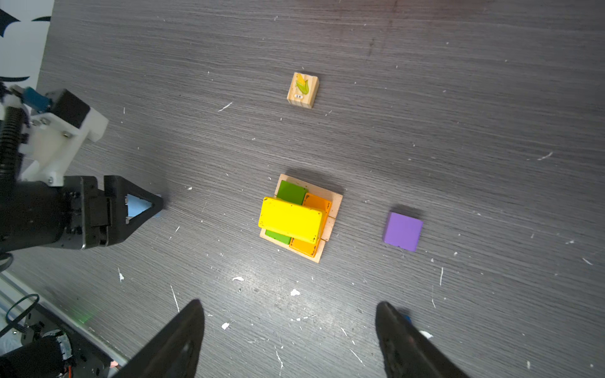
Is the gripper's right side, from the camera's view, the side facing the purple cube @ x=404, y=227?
yes

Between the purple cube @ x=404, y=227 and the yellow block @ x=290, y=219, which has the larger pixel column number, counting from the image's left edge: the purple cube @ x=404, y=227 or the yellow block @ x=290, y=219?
the purple cube

